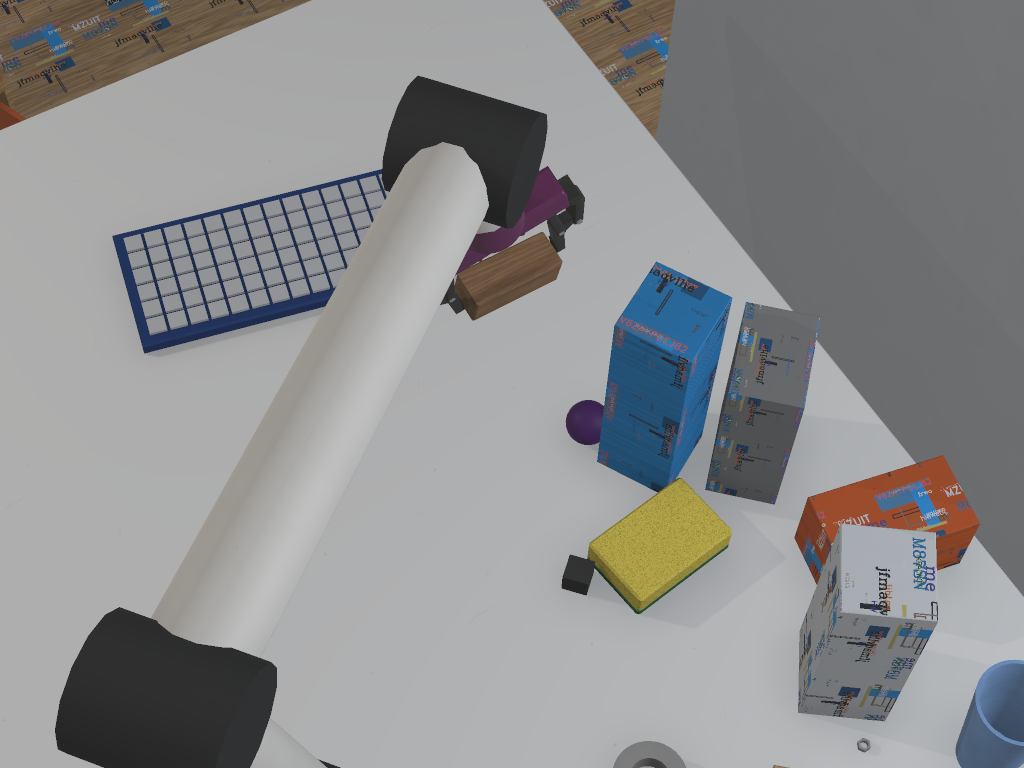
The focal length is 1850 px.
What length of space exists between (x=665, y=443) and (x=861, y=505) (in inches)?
6.65

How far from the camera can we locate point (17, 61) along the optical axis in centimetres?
298.6

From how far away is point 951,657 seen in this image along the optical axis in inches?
60.59

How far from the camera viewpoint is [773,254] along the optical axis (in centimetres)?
235.0

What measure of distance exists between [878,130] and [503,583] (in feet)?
2.42

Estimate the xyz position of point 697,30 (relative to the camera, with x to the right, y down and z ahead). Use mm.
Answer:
(227, -432, 2263)

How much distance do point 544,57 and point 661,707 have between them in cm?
70.0

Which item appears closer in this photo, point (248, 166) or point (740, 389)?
point (740, 389)

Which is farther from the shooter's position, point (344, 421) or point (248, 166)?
point (248, 166)

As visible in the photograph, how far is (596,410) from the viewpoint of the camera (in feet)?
5.28

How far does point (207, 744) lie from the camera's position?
2.729 feet

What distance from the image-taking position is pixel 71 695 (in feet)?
2.77

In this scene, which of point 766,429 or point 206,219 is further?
point 206,219

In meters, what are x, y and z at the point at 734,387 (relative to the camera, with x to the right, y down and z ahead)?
(0.178, 0.003, 1.476)

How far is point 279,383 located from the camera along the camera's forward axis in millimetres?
1663

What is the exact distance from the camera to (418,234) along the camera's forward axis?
103.1cm

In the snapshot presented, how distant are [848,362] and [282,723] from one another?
1.05 meters
